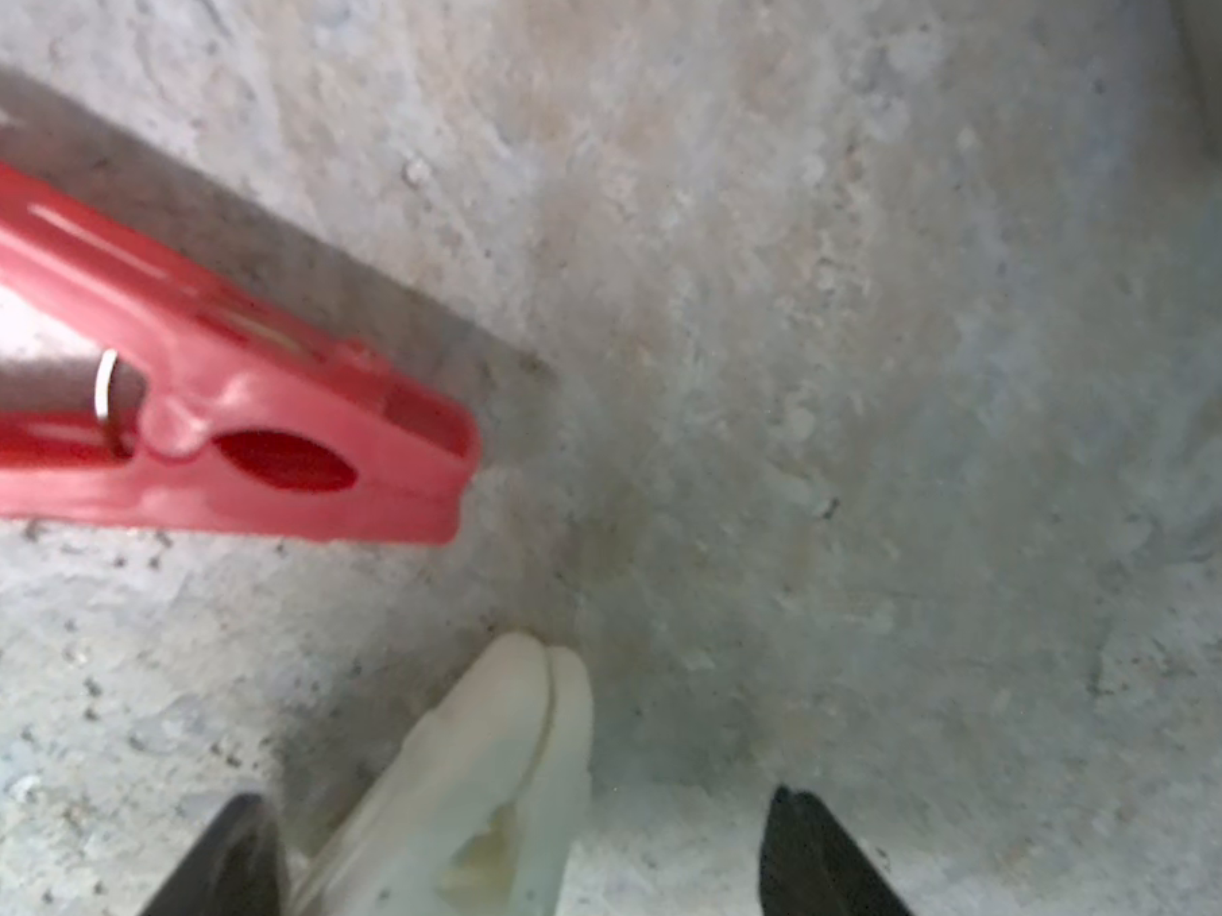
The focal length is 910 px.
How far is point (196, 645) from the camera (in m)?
0.095
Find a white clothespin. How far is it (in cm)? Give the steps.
Location: (440, 870)
Edge pixels: (327, 848), (553, 910)
Size in the image = √((553 - 327)² + (910 - 848)²) = 234 px
Physical size ≈ 2.6 cm
Depth = focal length × physical size / size in the image = 910 × 2.6 / 234 = 10.1 cm
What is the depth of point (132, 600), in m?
0.093
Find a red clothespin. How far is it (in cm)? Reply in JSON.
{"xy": [286, 437], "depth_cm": 7.9}
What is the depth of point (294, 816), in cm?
10.2
